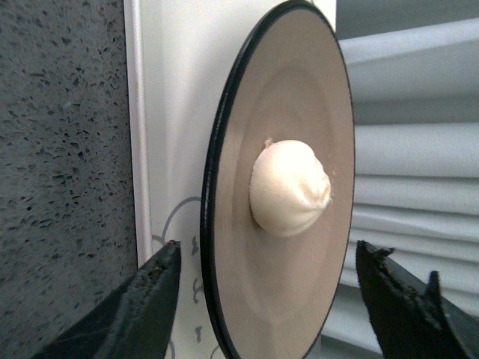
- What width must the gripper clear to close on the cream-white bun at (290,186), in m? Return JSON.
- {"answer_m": 0.047}
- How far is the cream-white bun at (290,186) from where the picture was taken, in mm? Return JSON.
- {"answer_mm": 161}
